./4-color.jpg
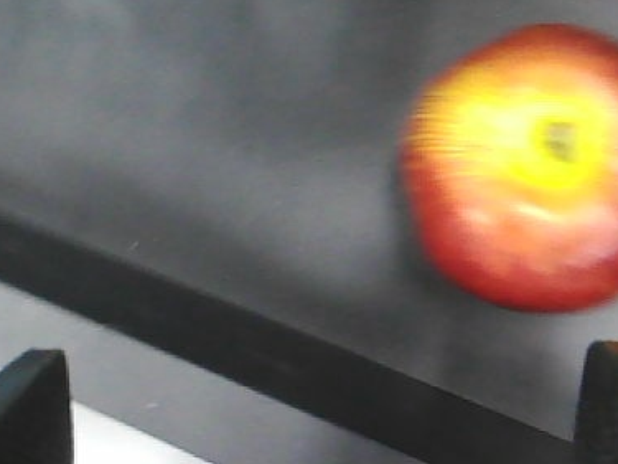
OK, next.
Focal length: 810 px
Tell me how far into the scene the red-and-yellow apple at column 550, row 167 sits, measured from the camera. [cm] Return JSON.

{"estimate_cm": 19.5}

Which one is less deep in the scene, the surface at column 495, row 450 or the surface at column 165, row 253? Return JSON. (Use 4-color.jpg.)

{"estimate": "surface at column 495, row 450"}

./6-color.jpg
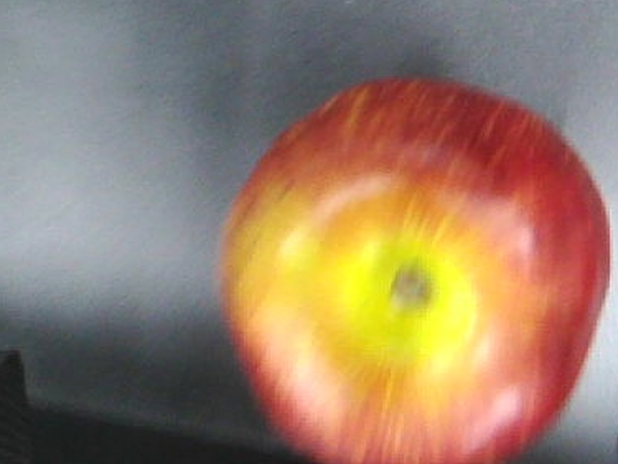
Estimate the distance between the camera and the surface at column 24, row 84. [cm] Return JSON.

{"estimate_cm": 19.7}

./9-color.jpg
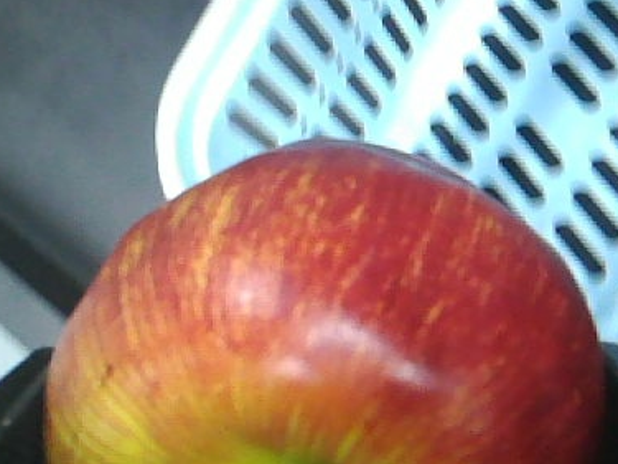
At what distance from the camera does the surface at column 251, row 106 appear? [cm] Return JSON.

{"estimate_cm": 34.6}

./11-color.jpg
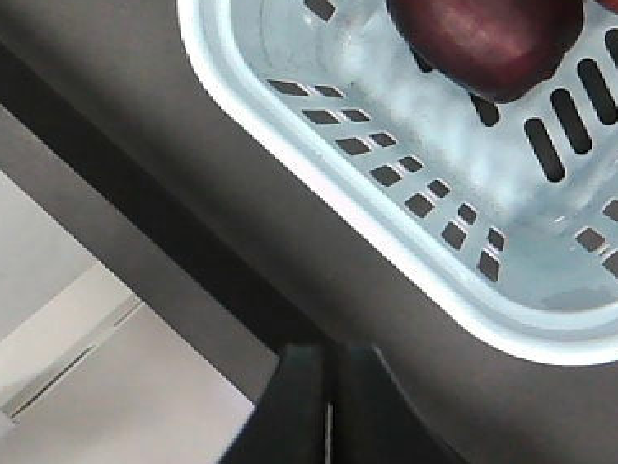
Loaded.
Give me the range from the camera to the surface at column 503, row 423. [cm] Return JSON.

{"estimate_cm": 39.4}

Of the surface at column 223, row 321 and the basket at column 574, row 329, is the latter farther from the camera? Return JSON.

{"estimate": false}

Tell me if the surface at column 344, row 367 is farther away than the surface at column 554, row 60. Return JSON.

{"estimate": false}

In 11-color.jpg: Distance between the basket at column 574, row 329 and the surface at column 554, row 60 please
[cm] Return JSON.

{"estimate_cm": 13.3}

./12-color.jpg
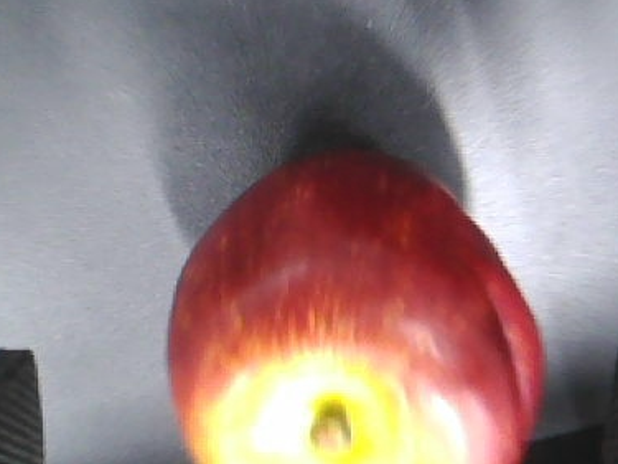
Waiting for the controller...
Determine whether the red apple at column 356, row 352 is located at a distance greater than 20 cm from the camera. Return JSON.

{"estimate": false}

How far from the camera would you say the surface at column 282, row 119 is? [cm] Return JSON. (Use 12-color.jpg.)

{"estimate_cm": 19.4}

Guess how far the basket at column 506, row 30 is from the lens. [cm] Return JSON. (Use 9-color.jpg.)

{"estimate_cm": 40.9}

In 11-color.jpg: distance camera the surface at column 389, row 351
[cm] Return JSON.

{"estimate_cm": 40.0}

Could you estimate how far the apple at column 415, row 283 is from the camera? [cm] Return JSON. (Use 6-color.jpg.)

{"estimate_cm": 13.2}

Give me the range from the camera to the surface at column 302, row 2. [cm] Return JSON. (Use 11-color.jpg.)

{"estimate_cm": 33.6}

